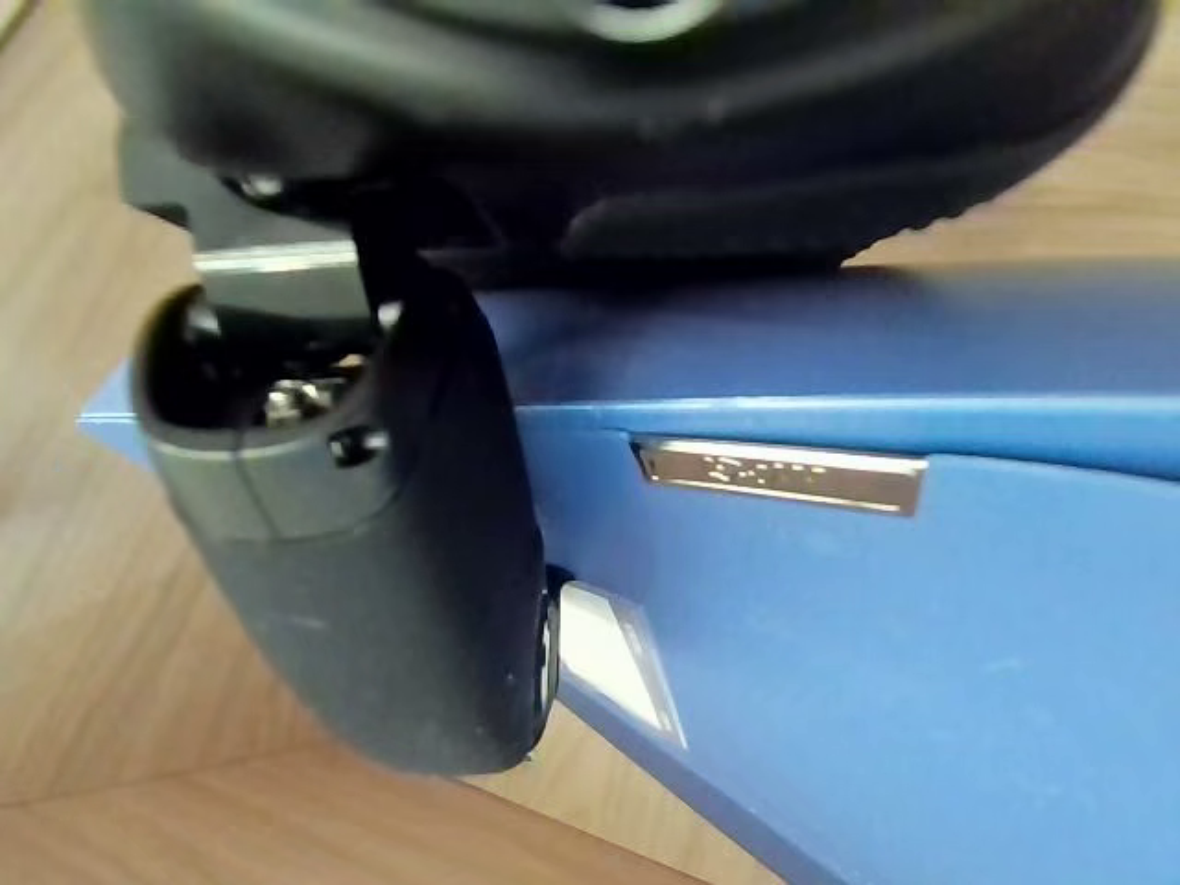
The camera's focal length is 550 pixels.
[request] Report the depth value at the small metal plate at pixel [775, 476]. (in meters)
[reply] 0.064 m
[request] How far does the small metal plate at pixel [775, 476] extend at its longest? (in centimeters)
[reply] 3.2 cm
